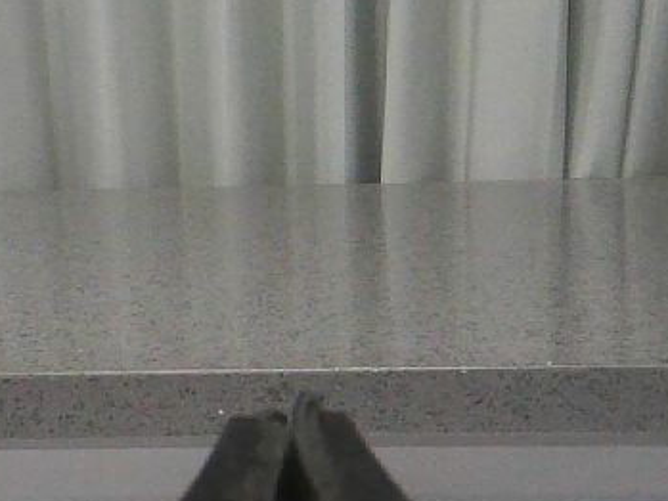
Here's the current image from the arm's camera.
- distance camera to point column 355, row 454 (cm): 10.8
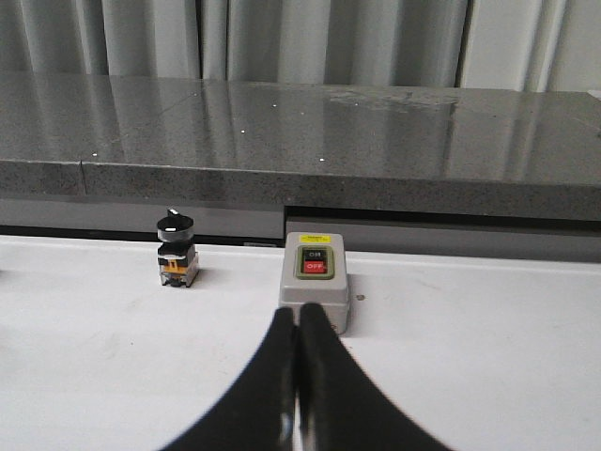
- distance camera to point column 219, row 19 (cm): 99.9
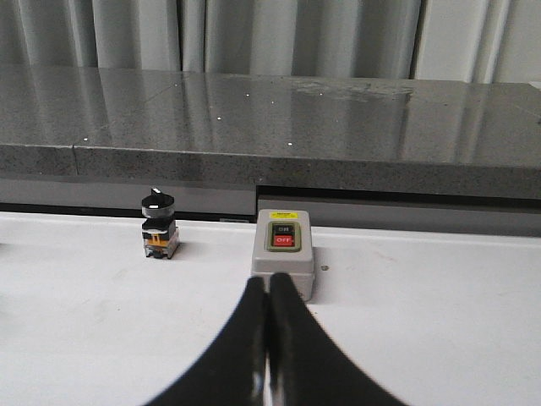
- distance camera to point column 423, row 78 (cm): 104.8
